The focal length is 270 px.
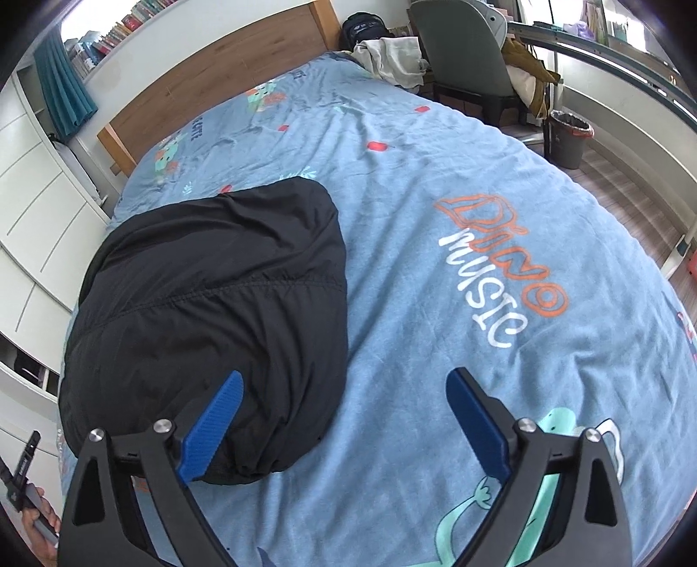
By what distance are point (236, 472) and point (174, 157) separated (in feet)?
4.321

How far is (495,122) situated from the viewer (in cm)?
81.9

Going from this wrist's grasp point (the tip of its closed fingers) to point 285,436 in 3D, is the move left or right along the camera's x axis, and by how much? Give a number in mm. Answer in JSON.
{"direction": "left", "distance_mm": 42}

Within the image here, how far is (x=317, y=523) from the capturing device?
0.167 metres

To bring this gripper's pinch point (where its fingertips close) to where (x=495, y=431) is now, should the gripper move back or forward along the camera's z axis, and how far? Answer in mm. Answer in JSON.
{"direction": "back", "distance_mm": 64}

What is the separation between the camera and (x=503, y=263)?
9.88 inches

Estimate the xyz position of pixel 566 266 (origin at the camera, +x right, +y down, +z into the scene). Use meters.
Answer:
(0.247, -0.030, 0.223)

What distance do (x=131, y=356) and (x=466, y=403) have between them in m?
0.258

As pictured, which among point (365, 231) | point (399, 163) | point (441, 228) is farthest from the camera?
point (399, 163)

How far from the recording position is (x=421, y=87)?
101.1cm

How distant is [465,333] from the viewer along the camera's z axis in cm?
22.7

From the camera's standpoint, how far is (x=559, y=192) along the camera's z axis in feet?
0.936

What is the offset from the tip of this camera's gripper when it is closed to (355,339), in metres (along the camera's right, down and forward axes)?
(0.009, 0.008, 0.131)

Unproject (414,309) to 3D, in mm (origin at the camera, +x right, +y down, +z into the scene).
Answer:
(68, 15, 257)

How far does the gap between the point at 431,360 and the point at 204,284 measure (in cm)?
21.3

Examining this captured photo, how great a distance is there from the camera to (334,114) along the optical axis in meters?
0.642

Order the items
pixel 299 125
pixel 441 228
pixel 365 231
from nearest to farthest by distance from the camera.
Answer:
pixel 441 228
pixel 365 231
pixel 299 125

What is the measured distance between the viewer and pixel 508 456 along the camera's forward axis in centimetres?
5.6

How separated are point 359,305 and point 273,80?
4.387ft

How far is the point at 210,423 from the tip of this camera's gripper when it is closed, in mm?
72

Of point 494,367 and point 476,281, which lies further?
point 476,281

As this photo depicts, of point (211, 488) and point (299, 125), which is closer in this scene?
point (211, 488)

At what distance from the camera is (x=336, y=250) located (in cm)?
27.0

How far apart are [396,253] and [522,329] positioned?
16.2 cm

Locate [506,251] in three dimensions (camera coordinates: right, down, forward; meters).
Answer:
(0.180, -0.047, 0.257)

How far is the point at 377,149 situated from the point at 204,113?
1222 millimetres

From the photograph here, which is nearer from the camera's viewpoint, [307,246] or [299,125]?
[307,246]
